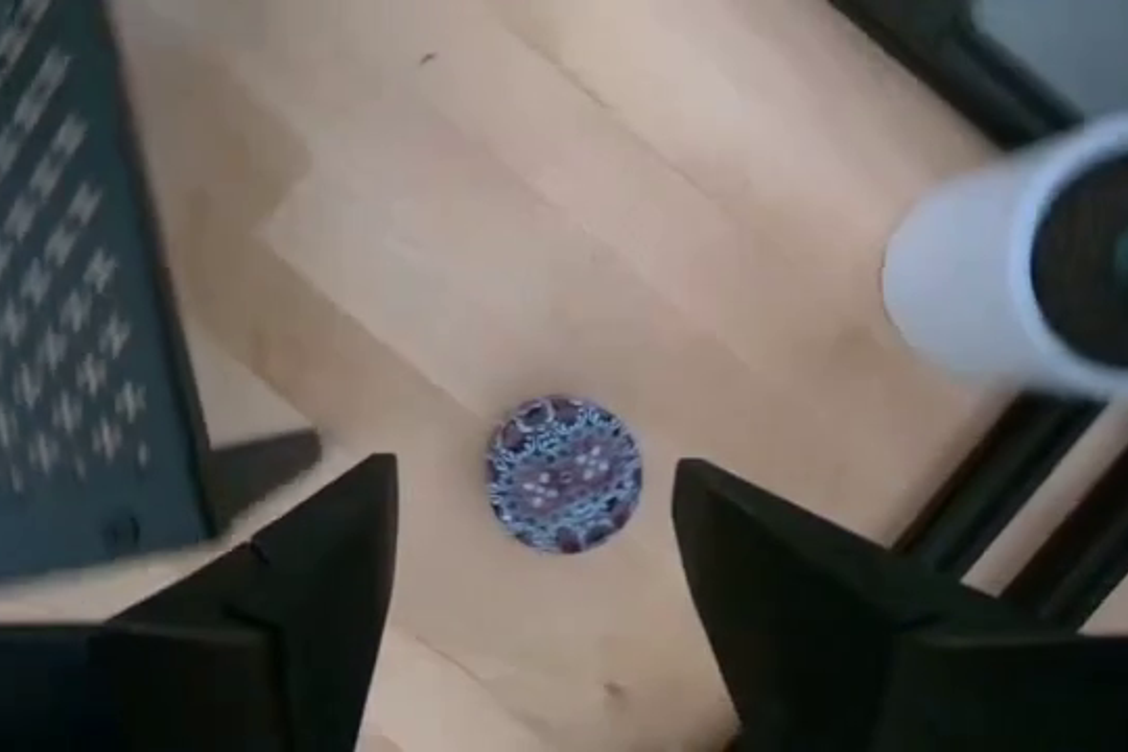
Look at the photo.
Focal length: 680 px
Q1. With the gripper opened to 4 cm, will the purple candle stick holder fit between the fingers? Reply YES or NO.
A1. NO.

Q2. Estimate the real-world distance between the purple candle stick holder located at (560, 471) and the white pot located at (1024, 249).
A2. 18.0 cm.

